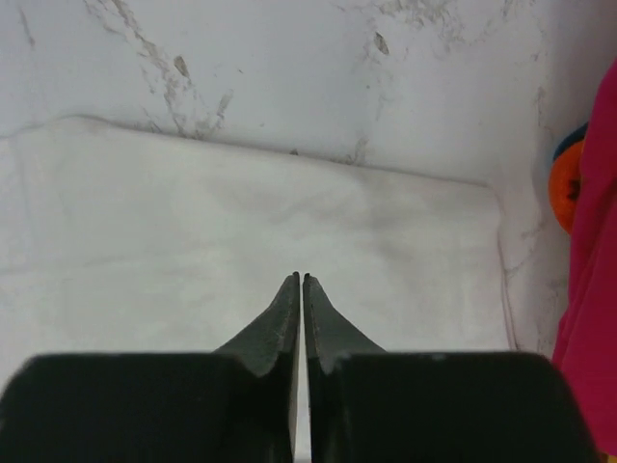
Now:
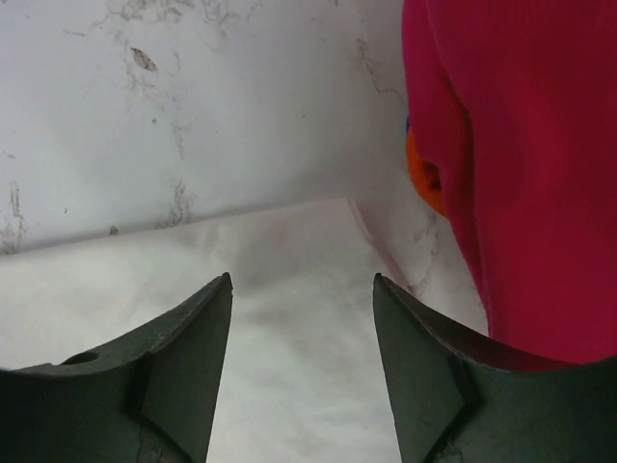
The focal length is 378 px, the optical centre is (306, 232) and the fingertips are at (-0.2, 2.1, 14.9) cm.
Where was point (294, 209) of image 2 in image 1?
[446, 184]
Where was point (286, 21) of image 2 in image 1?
[496, 58]
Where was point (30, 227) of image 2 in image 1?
[225, 126]
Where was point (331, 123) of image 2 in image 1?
[496, 135]
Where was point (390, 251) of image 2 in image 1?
[501, 238]
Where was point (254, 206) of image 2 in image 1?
[415, 172]
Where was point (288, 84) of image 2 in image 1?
[478, 98]
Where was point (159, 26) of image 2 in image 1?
[404, 26]
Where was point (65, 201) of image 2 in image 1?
[265, 118]
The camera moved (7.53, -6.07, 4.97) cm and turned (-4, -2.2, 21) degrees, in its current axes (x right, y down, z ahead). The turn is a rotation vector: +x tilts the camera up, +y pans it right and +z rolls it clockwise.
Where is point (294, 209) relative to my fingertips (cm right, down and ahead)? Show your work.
In image 1: (446, 184)
Lens distortion: small
Without the rotation = (446, 184) rotated by (4, 2.2, -21) degrees = (432, 105)
Disparity in x = 432 − 294 = 138 px
Pixels from centre = 432 − 306 = 126 px
Depth = (focal length × move right − pixels from centre × move ahead) ÷ disparity = (378 × 7.53 − 126 × 4.97) ÷ 138 = (2846.34 − 626.22) ÷ 138 = 2220.12 ÷ 138 = 16.1 cm
Right of the camera = (x − centre x) × depth ÷ focal length = (294 − 306) × 16.1 ÷ 378 = -0.5 cm
Down from the camera = (y − centre y) × depth ÷ focal length = (209 − 232) × 16.1 ÷ 378 = -1.0 cm
From the fingertips = (right, down, depth) − fingertips = (-0.5, -1.0, 16.1) − (-0.2, 2.1, 14.9) = (-0.3, -3.1, 1.2) cm
Would closing now pinch that exact spot? no
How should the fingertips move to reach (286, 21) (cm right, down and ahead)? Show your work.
In image 1: (496, 58)
Lens distortion: small
Without the rotation = (496, 58) rotated by (4, 2.2, -21) degrees = (438, -42)
Disparity in x = 438 − 286 = 152 px
Pixels from centre = 438 − 306 = 132 px
Depth = (focal length × move right − pixels from centre × move ahead) ÷ disparity = (378 × 7.53 − 132 × 4.97) ÷ 152 = (2846.34 − 656.04) ÷ 152 = 2190.3 ÷ 152 = 14.4 cm
Right of the camera = (x − centre x) × depth ÷ focal length = (286 − 306) × 14.4 ÷ 378 = -0.8 cm
Down from the camera = (y − centre y) × depth ÷ focal length = (21 − 232) × 14.4 ÷ 378 = -8.0 cm
From the fingertips = (right, down, depth) − fingertips = (-0.8, -8.0, 14.4) − (-0.2, 2.1, 14.9) = (-0.6, -10.1, -0.5) cm
Would closing now pinch that exact spot? no
